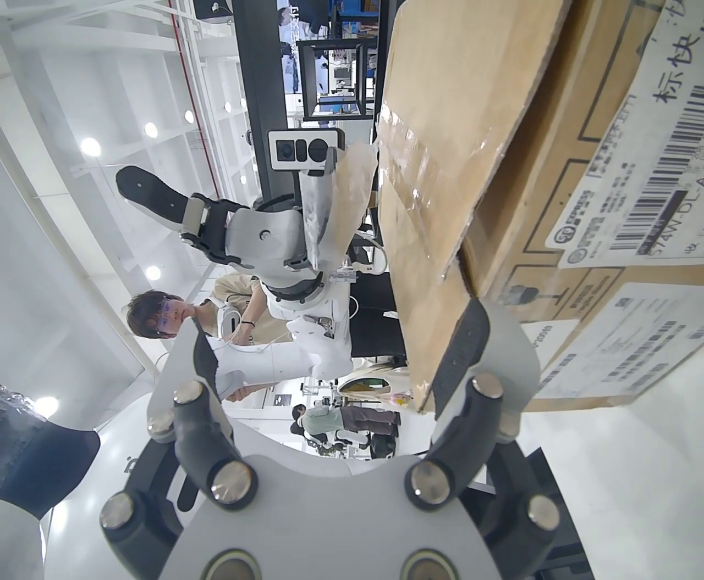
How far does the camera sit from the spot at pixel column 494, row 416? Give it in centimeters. about 6.9 cm
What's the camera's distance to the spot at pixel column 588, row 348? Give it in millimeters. about 136 mm
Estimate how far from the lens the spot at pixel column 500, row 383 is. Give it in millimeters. about 76 mm
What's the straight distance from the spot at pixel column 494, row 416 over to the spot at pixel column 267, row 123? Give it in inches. about 32.8 in
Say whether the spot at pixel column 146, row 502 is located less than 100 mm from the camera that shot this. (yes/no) yes
